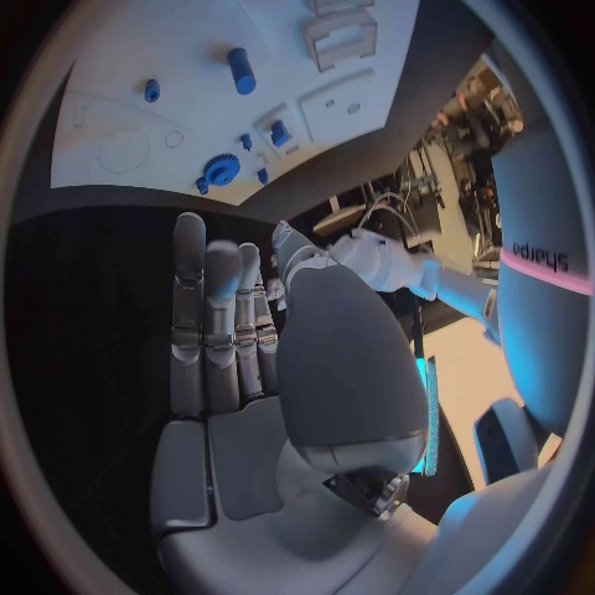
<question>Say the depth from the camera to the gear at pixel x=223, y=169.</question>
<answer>22.8 centimetres</answer>
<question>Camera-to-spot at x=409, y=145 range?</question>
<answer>37.1 centimetres</answer>
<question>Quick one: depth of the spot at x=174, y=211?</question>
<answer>27.5 centimetres</answer>
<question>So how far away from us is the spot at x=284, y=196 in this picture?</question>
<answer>50.5 centimetres</answer>
